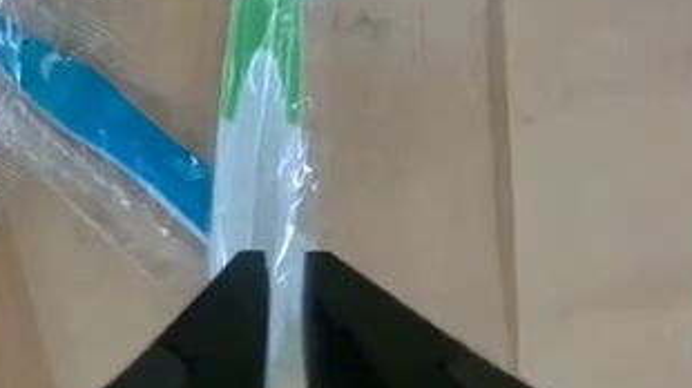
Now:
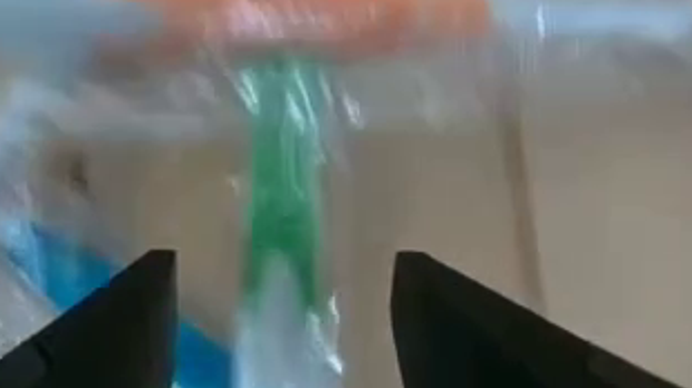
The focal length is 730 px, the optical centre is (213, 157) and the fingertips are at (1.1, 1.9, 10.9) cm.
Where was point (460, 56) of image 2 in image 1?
out of view
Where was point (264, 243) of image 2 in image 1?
[249, 50]
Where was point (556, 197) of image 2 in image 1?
[528, 9]
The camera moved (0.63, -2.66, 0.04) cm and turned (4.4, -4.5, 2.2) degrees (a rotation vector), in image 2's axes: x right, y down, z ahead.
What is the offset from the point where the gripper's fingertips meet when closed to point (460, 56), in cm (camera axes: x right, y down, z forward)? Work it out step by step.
Same point in image 1: out of view, so can't triangulate
Depth by eye ≈ 12.6 cm
Right of the camera = (x - centre x) * depth / focal length = (460 - 213) * 12.6 / 730 = 4.3 cm
Down from the camera = (y - centre y) * depth / focal length = (56 - 157) * 12.6 / 730 = -1.7 cm
From the fingertips = (right, down, depth) - fingertips = (4.3, -1.7, 12.6) - (1.1, 1.9, 10.9) = (3.2, -3.6, 1.7) cm
Would the fingertips close on that exact spot? no
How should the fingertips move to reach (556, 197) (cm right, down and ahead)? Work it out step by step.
Same point in image 1: (528, 9)
Lens distortion: small
Without the rotation = (528, 9) rotated by (-4.4, 4.5, -2.2) degrees = (589, 49)
Parallax in y = 49 - 197 = -148 px
Pixels from centre = 49 - 157 = -108 px
Depth = (focal length * move down - pixels from centre * move ahead) / parallax = (730 * (-2.66) - (-108) * 0.04) / (-148) = (-1941.8 - (-4.32)) / (-148) = -1937.48 / (-148) = 13.1 cm
Right of the camera = (x - centre x) * depth / focal length = (556 - 213) * 13.1 / 730 = 6.2 cm
Down from the camera = (y - centre y) * depth / focal length = (197 - 157) * 13.1 / 730 = 0.7 cm
From the fingertips = (right, down, depth) - fingertips = (6.2, 0.7, 13.1) - (1.1, 1.9, 10.9) = (5.1, -1.2, 2.2) cm
Would the fingertips close on that exact spot? no
